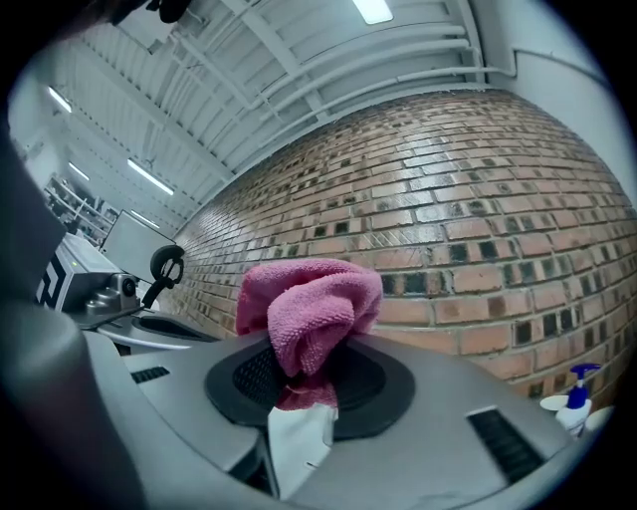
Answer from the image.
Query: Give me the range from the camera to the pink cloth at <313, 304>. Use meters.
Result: 0.076
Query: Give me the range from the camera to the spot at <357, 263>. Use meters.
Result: 0.386
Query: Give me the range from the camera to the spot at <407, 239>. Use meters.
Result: 0.343
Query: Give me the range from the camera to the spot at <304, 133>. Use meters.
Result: 1.189
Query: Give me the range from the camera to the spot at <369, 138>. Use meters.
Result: 0.629
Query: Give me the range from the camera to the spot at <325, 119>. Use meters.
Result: 1.144
